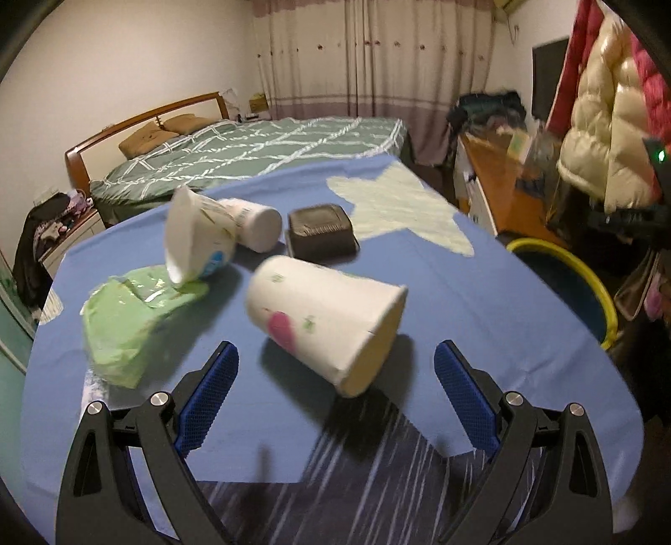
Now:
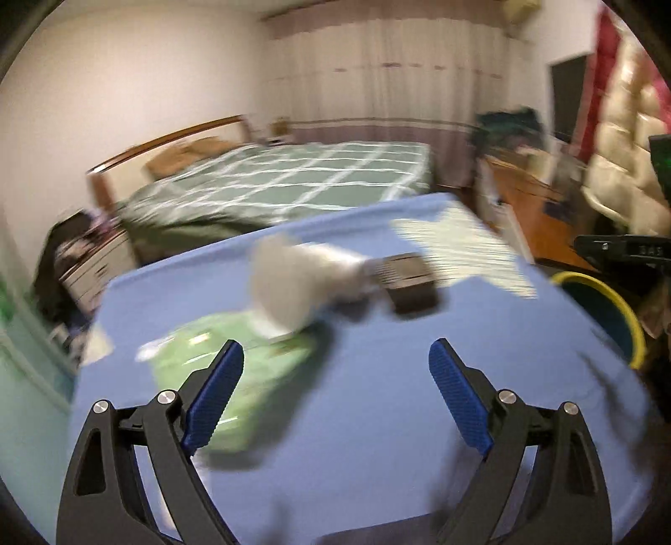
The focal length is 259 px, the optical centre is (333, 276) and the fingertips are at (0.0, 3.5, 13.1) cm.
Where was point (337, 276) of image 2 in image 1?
[244, 225]
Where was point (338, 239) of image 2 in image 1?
[266, 195]
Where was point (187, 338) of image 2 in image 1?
[113, 287]
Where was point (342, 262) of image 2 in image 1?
[249, 210]
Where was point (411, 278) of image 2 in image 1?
[320, 226]
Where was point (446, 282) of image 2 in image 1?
[368, 234]
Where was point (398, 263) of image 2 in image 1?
[312, 213]
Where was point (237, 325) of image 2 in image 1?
[156, 274]
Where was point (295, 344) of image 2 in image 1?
[192, 288]
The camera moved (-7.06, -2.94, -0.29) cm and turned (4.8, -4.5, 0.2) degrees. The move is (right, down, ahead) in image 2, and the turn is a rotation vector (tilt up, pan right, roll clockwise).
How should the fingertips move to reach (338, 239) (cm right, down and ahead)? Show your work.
In image 1: (266, 195)
Lens distortion: small
Corrected for the turn = (266, 195) rotated by (-4.8, 4.5, -0.2) degrees = (288, 220)
Parallax in x = 288 − 338 = -50 px
Pixels from centre = 288 − 333 = -45 px
Depth = (focal length × move right − pixels from centre × move ahead) ÷ parallax = (259 × (-7.06) − (-45) × (-0.29)) ÷ (-50) = (-1828.54 − 13.05) ÷ (-50) = -1841.59 ÷ (-50) = 36.8 cm
Right of the camera = (x − centre x) × depth ÷ focal length = (338 − 333) × 36.8 ÷ 259 = 0.7 cm
Down from the camera = (y − centre y) × depth ÷ focal length = (239 − 276) × 36.8 ÷ 259 = -5.3 cm
Offset = (right, down, depth) − fingertips = (0.7, -5.3, 36.8) − (0.0, 3.5, 13.1) = (0.7, -8.8, 23.7) cm
Between the fingers? no
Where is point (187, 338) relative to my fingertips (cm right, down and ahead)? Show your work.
In image 1: (113, 287)
Lens distortion: too large to triangulate
Depth ≈ 20.8 cm
Right of the camera ≈ -13.5 cm
Down from the camera ≈ 5.7 cm
Offset = (right, down, depth) − fingertips = (-13.5, 5.7, 20.8) − (0.0, 3.5, 13.1) = (-13.5, 2.2, 7.7) cm
Between the fingers? no
